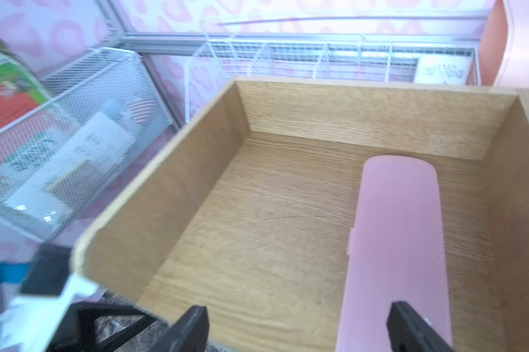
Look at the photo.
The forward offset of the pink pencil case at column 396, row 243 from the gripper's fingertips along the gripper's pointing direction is 10.2 centimetres.
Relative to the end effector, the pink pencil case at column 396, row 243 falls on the right.
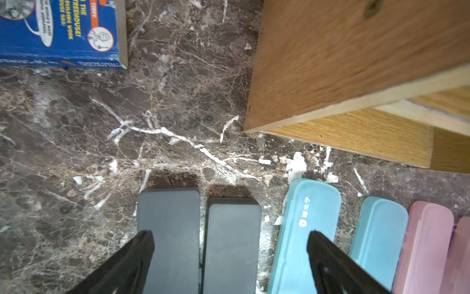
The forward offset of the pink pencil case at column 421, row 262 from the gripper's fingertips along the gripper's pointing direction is 10.1 centimetres.
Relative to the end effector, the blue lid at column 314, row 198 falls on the right.
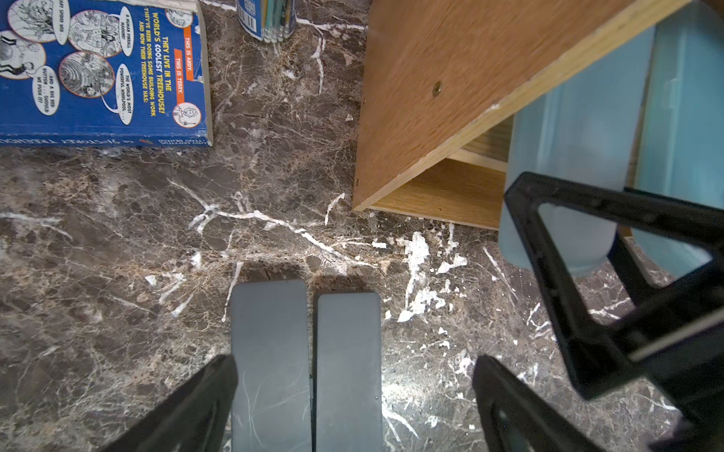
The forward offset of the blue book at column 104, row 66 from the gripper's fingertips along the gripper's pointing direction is 19.4 centimetres.
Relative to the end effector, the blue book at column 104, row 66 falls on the left.
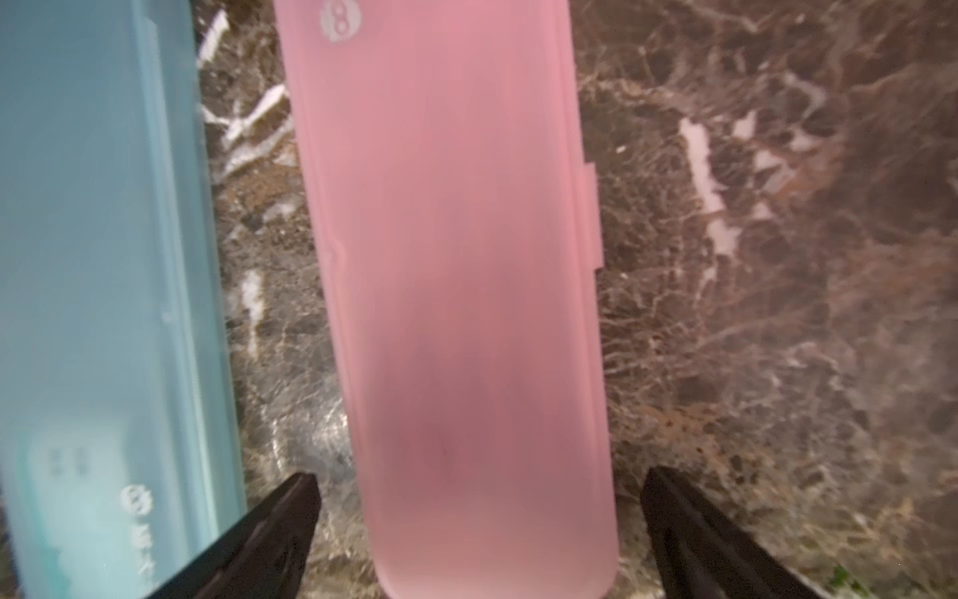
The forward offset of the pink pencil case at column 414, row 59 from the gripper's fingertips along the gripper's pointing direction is 4.5 centimetres.
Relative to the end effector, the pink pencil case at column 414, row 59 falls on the left.
